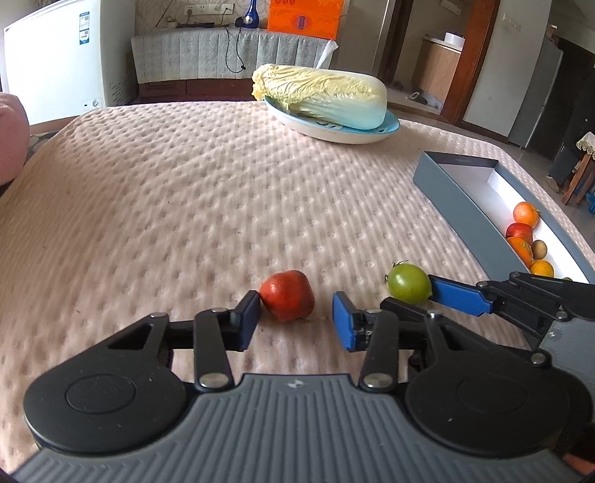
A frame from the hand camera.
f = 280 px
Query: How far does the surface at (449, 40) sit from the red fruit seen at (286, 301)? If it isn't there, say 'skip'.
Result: around 353.9 centimetres
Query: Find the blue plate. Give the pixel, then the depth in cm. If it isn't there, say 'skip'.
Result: (390, 128), 36.8 centimetres
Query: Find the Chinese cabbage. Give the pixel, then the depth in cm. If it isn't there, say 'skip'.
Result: (323, 96), 34.5 centimetres
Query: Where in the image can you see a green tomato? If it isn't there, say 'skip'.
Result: (409, 283)
